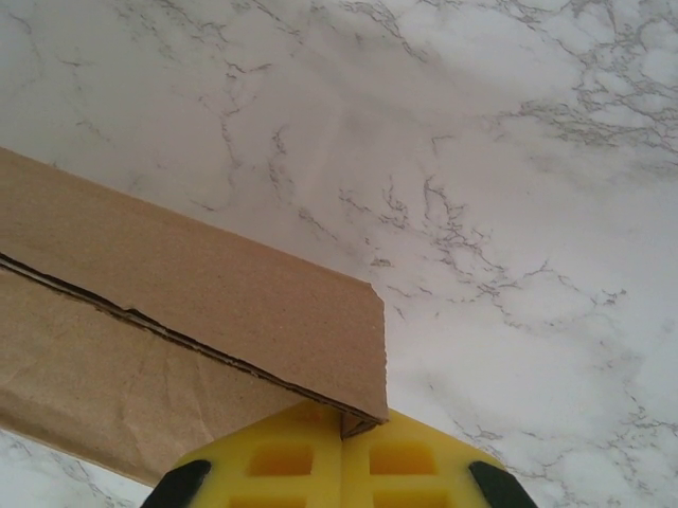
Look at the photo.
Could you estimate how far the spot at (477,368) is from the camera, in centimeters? 26.7 cm.
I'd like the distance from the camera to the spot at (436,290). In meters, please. 0.268 m.
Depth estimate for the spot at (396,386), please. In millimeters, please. 267 mm.
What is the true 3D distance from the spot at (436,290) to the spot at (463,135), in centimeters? 10.1 cm.
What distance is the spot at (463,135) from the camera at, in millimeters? 269 mm.
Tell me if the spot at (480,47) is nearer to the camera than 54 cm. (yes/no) Yes.
